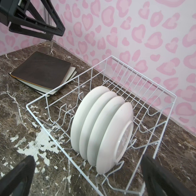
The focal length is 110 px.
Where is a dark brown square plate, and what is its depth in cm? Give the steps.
Position in the image: (42, 71)
Edge pixels: (22, 63), (64, 77)
Span in pixels = √((64 − 22)² + (77 − 63)²) = 44 px
True span ≈ 20.3 cm
Distance from the camera = focal length × true span ÷ span in pixels = 110 × 20.3 ÷ 44 = 50.8 cm
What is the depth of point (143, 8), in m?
0.42
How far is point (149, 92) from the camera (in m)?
0.56
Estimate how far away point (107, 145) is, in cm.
23.3
